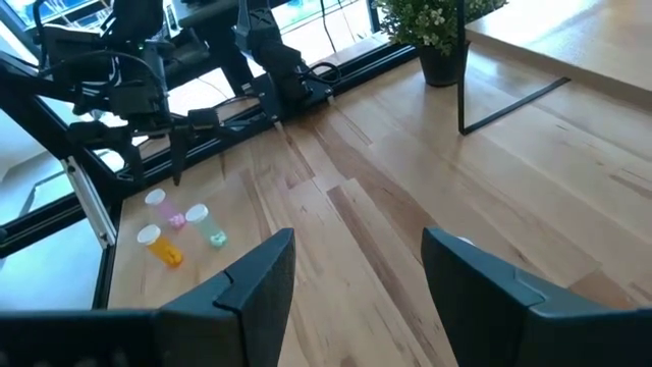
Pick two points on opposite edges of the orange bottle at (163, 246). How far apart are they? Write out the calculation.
True span ≈ 6.5 cm
Endpoints: (142, 229), (181, 261)
Span in pixels = √((181 - 142)² + (261 - 229)²) = 50 px
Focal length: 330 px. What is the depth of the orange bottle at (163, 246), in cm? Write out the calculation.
Distance from the camera = focal length · true span / span in pixels = 330 · 6.5 / 50 = 42.9 cm
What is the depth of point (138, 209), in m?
0.55
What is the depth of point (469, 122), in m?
0.48
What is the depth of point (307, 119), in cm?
60.2
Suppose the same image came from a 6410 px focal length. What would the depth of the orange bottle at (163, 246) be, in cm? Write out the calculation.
Distance from the camera = focal length · true span / span in pixels = 6410 · 6.5 / 50 = 833.3 cm
